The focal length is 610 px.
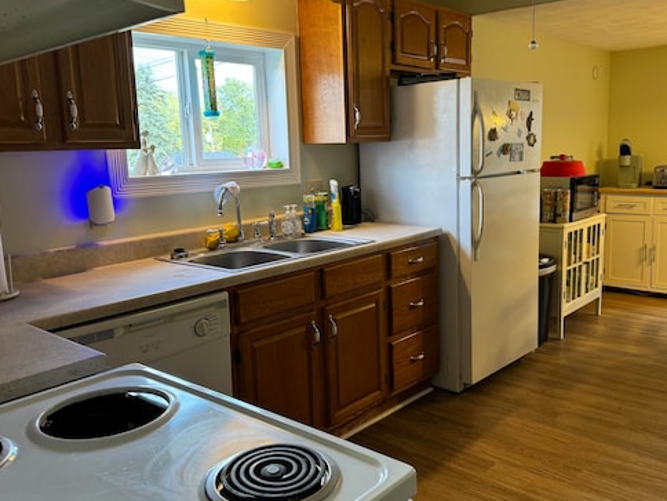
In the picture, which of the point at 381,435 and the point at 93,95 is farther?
the point at 381,435

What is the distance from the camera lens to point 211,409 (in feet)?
3.60

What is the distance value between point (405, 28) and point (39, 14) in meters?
2.63

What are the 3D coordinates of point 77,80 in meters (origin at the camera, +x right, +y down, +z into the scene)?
(-0.86, -0.57, 2.09)

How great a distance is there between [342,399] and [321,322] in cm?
40

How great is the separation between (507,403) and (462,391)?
0.26 meters

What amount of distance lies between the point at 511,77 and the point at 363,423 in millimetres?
2824

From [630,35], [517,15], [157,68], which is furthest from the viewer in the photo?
[630,35]

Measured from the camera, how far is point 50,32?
40.3 inches

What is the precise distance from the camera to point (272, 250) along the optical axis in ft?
9.49

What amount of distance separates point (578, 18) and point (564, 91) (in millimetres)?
1050

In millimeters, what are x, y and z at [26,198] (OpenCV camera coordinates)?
(-1138, -195, 2315)

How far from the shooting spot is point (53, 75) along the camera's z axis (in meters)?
2.04

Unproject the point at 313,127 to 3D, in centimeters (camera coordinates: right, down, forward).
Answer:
(-10, -65, 323)

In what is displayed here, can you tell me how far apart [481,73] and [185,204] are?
2.37m

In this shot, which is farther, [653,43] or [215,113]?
[653,43]

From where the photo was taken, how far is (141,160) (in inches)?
106

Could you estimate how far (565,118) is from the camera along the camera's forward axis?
16.7 ft

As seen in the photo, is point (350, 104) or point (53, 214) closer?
point (53, 214)

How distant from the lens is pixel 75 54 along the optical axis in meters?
2.08

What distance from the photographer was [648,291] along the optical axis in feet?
16.8

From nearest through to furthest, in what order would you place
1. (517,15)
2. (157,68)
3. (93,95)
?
(93,95) → (157,68) → (517,15)

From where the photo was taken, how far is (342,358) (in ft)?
8.84
